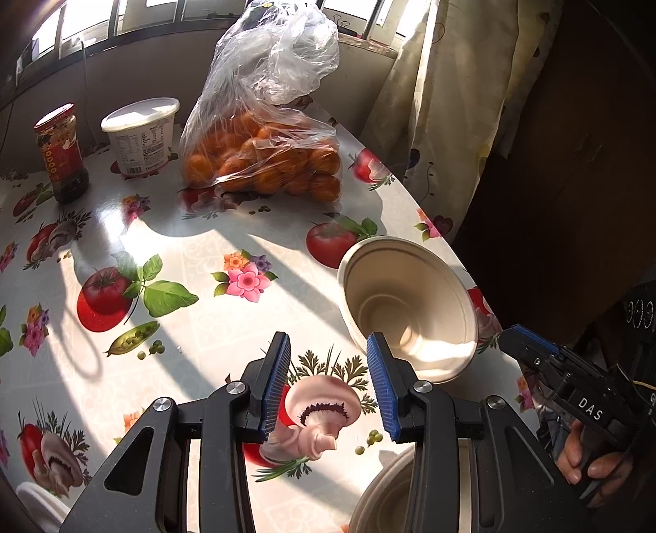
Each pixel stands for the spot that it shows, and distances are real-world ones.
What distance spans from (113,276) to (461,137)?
54.6 cm

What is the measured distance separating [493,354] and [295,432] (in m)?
0.231

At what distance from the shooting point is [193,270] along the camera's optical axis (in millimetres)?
207

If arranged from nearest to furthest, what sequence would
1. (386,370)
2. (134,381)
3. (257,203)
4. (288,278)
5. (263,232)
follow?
1. (386,370)
2. (134,381)
3. (288,278)
4. (263,232)
5. (257,203)

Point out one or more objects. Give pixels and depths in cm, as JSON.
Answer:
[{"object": "printed tablecloth", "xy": [205, 254], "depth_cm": 22.0}]

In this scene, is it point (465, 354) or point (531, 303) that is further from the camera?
point (531, 303)

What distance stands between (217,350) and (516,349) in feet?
0.755

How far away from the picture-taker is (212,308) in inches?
7.59

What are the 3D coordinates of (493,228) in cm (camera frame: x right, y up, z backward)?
(61.3, 16.9, -76.8)

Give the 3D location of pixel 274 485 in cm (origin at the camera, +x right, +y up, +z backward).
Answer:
(-3.6, -14.6, -12.6)

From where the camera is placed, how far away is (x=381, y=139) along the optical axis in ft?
1.848

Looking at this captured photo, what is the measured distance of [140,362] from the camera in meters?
0.147

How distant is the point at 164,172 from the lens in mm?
278

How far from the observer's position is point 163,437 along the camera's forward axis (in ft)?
0.163

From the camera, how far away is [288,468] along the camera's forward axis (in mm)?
136

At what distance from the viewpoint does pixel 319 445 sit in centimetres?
15.2

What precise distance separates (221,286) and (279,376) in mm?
139

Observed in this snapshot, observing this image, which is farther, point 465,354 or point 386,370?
point 465,354
